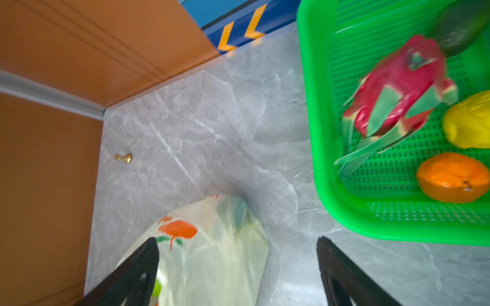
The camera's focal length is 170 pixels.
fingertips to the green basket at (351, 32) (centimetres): 41.7
